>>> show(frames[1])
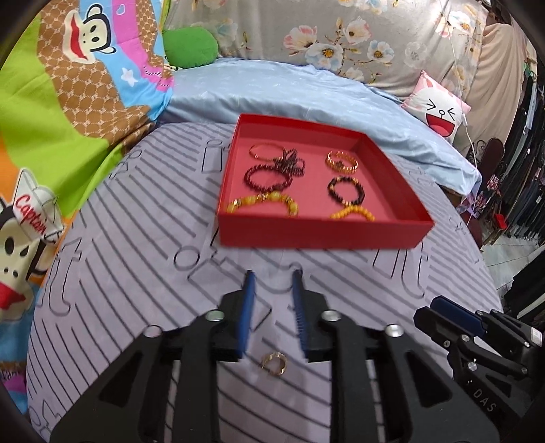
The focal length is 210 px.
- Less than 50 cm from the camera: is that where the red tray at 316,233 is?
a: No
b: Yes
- b
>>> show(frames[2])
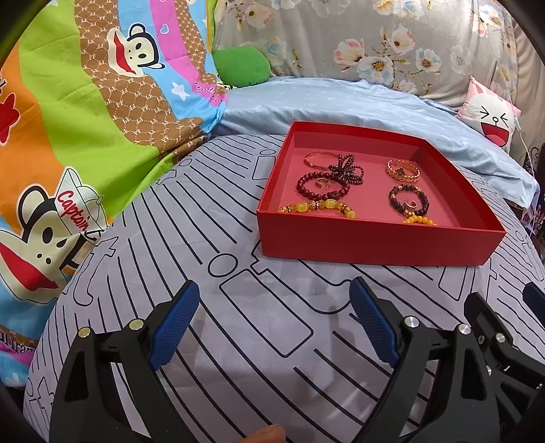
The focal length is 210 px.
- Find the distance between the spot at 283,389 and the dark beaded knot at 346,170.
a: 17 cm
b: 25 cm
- b
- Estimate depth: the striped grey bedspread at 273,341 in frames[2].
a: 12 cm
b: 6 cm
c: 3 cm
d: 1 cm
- a
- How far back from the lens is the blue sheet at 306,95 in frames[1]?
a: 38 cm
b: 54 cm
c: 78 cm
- b
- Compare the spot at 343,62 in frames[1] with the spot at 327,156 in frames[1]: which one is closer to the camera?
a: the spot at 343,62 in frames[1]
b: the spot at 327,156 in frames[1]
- b
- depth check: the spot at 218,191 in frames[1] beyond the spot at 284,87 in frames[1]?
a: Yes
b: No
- b
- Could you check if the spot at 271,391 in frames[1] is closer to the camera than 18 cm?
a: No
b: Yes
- b
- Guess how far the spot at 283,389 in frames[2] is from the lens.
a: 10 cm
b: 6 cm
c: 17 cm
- a
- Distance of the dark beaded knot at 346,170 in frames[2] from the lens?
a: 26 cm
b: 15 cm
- a
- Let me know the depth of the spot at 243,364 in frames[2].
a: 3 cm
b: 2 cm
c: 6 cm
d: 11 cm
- d
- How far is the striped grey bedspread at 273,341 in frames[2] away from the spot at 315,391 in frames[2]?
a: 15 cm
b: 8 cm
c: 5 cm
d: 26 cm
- c
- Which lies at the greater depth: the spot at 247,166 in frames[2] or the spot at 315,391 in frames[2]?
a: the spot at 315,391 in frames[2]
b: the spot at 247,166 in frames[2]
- b
